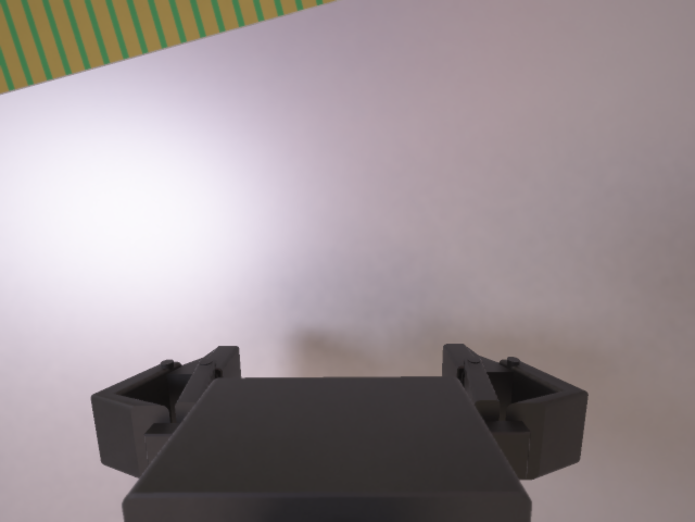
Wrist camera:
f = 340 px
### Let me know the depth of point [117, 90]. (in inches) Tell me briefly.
Approximately 7.0 in.

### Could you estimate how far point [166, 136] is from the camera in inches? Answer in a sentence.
It's roughly 7.1 in from the lens.

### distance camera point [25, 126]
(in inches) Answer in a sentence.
That's 7.1 in.

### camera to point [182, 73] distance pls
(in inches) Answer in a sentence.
I'd estimate 7.0 in.

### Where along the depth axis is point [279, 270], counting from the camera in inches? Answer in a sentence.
The camera is 7.4 in from point [279, 270].

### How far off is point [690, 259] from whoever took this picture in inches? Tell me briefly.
Depth: 7.4 in.

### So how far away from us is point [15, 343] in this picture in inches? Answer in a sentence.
It's roughly 7.5 in from the lens.

